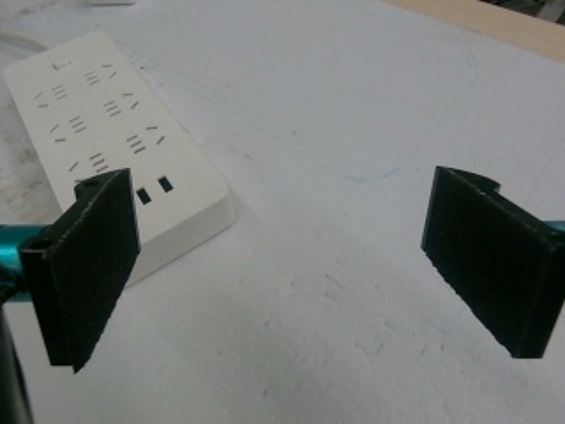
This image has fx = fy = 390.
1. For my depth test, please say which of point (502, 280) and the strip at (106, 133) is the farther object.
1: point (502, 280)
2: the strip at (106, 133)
2
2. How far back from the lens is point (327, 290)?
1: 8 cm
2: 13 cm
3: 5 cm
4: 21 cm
4
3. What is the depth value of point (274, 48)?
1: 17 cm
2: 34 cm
2
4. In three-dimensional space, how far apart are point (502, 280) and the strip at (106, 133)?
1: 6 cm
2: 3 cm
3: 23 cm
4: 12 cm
3
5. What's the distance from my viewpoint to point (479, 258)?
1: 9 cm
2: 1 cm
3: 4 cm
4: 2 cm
1
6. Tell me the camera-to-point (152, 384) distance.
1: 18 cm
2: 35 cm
1
